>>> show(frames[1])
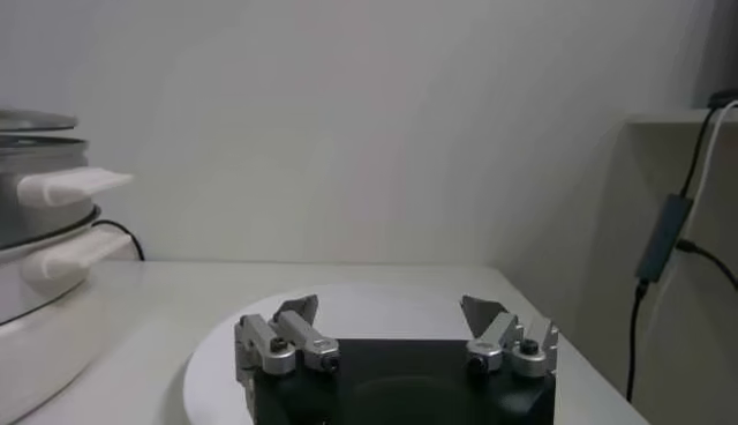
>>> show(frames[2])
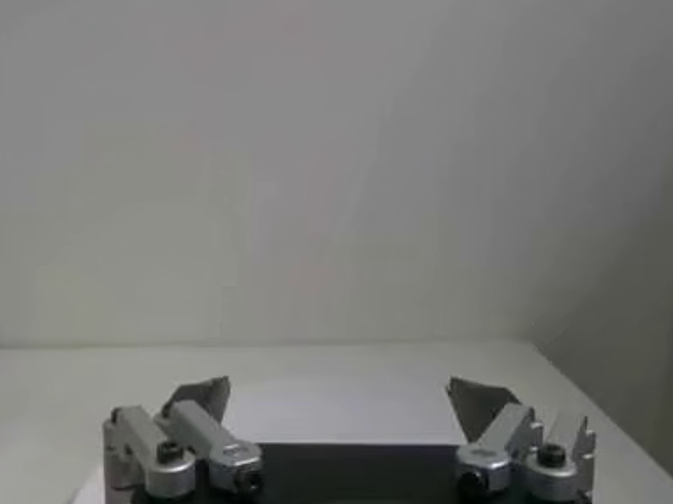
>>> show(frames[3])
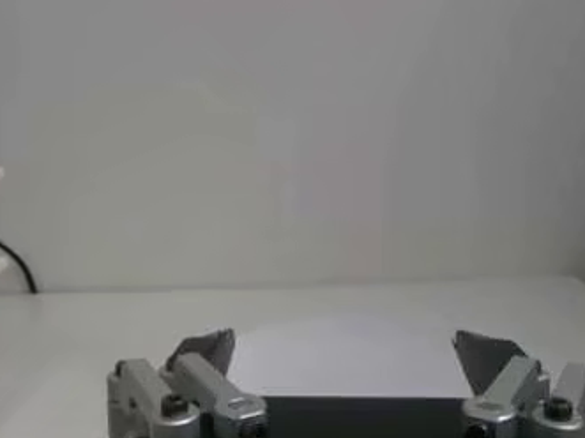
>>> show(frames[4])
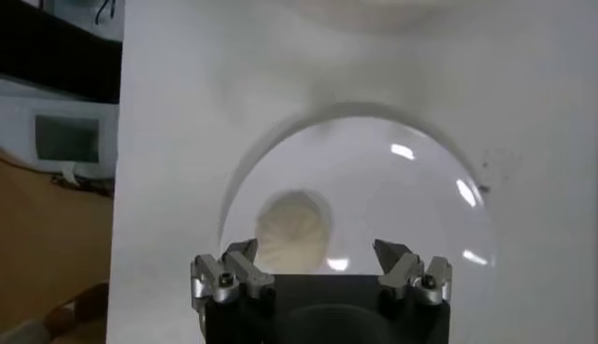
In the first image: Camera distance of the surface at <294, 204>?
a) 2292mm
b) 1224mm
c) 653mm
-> c
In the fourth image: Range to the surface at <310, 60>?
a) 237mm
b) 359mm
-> b
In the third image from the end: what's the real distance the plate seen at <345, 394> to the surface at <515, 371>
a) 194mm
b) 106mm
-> a
